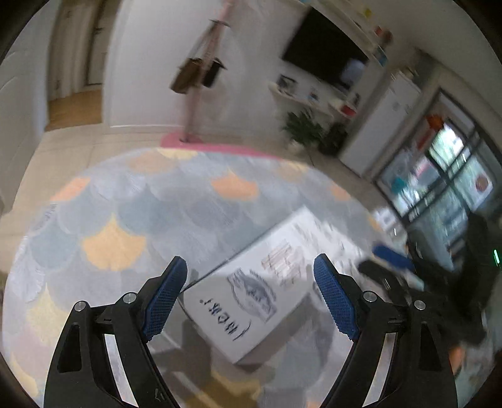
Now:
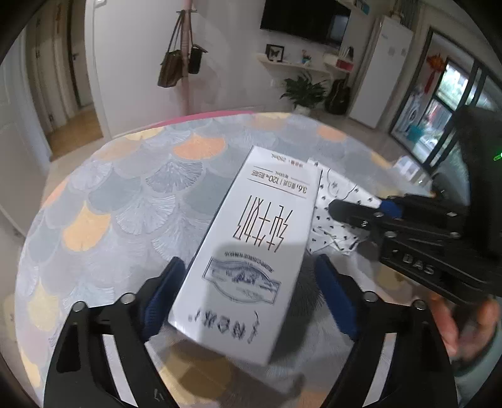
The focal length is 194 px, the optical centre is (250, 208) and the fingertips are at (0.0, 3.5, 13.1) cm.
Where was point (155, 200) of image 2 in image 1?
[195, 234]
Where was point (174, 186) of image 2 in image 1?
[214, 224]
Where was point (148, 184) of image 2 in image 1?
[187, 214]
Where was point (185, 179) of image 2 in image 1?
[224, 219]
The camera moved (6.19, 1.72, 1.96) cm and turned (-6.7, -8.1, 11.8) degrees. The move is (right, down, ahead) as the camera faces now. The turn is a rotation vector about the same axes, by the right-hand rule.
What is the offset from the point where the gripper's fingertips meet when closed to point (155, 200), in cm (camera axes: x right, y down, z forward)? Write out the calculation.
Match in image 1: (195, 234)
Lens distortion: too large to triangulate
Estimated depth ≈ 15.3 cm
Right of the camera ≈ -8.3 cm
Down from the camera ≈ -0.7 cm
Offset = (right, down, depth) - fingertips = (-8.3, -0.7, 15.3) - (0.0, 3.5, 13.1) = (-8.3, -4.2, 2.2) cm
Between the fingers? no
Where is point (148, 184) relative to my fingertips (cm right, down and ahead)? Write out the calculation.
Match in image 1: (187, 214)
Lens distortion: too large to triangulate
Estimated depth ≈ 16.1 cm
Right of the camera ≈ -9.5 cm
Down from the camera ≈ -2.2 cm
Offset = (right, down, depth) - fingertips = (-9.5, -2.2, 16.1) - (0.0, 3.5, 13.1) = (-9.5, -5.7, 3.0) cm
Between the fingers? no
